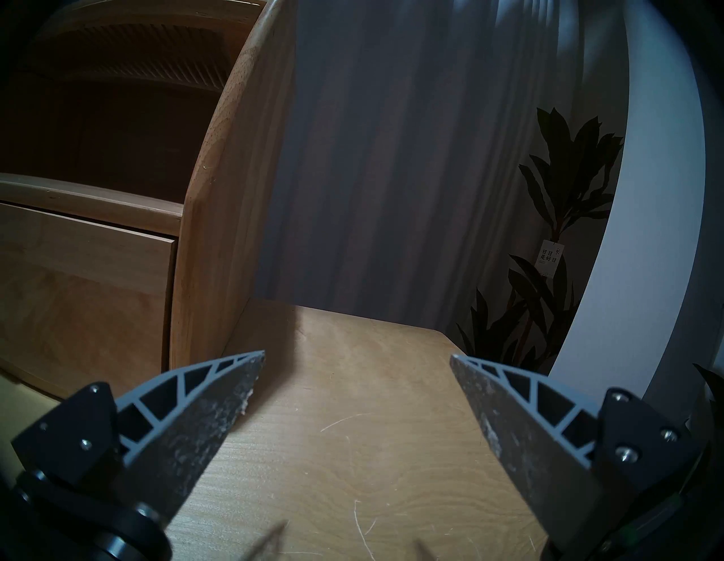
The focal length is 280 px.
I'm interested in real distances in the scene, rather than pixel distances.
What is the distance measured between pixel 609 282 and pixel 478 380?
62.4 cm

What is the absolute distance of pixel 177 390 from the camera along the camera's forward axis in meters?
0.07

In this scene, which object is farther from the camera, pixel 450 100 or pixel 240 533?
pixel 450 100

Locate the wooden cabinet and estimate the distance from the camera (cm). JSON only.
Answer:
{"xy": [219, 195], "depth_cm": 18.3}

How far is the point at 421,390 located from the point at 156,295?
13.04 inches

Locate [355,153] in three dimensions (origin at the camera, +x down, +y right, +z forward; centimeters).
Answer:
(-46.2, -0.7, 100.4)

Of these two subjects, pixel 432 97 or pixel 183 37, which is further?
pixel 432 97

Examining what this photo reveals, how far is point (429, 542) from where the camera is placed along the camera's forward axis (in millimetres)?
164

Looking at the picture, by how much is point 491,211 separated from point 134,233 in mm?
1258

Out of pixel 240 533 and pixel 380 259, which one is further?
pixel 380 259

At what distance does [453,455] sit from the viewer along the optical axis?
10.30 inches

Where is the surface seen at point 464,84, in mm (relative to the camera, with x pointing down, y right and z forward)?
(-778, 426, 1002)

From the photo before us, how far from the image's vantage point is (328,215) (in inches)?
40.81

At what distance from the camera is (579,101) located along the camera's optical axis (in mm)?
1127

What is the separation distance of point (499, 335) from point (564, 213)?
52.7 cm

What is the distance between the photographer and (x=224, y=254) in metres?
0.23

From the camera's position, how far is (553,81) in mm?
1078

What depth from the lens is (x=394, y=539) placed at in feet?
0.53
